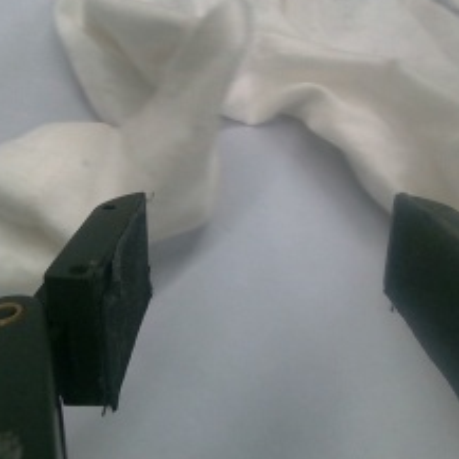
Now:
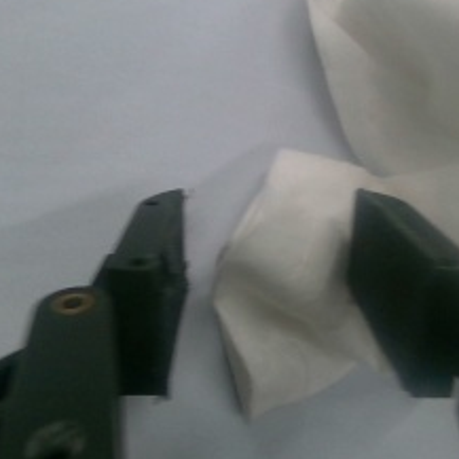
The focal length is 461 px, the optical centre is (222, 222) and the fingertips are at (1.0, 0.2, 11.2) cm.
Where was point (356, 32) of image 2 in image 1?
[91, 30]
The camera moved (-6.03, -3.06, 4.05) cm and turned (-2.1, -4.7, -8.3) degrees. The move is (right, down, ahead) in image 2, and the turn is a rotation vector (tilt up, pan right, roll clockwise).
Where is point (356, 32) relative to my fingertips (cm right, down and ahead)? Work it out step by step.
In image 1: (91, 30)
Lens distortion: small
Without the rotation = (91, 30) rotated by (2.1, 4.7, 8.3) degrees = (159, -1)
Parallax in x = 159 - 356 = -197 px
Pixels from centre = 159 - 222 = -63 px
Depth = (focal length · move right - pixels from centre · move ahead) / parallax = (461 · (-6.03) - (-63) · 4.05) / (-197) = (-2779.83 - (-255.15)) / (-197) = -2524.68 / (-197) = 12.8 cm
Right of the camera = (x - centre x) · depth / focal length = (356 - 222) · 12.8 / 461 = 3.7 cm
Down from the camera = (y - centre y) · depth / focal length = (32 - 222) · 12.8 / 461 = -5.3 cm
Offset = (right, down, depth) - fingertips = (3.7, -5.3, 12.8) - (1.0, 0.2, 11.2) = (2.7, -5.5, 1.6) cm
Would closing now pinch that exact spot? no
